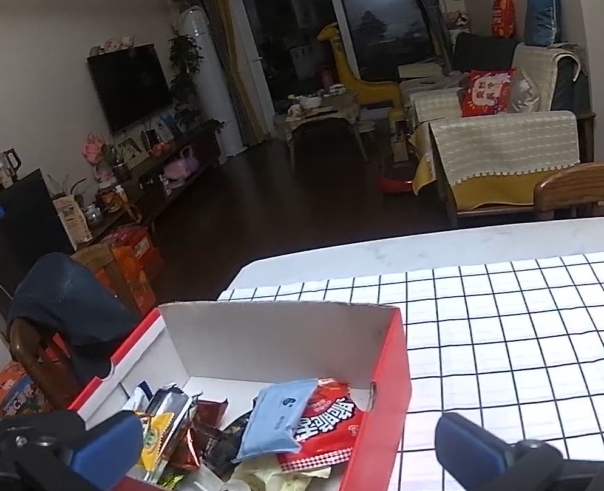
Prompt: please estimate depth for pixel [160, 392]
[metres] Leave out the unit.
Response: 0.406

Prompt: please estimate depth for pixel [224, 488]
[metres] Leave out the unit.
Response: 0.349

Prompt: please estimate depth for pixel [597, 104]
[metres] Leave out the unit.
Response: 1.778

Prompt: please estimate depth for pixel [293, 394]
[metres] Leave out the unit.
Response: 0.369

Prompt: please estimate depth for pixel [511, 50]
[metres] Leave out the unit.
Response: 2.579

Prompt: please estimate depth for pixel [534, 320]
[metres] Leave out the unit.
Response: 0.472

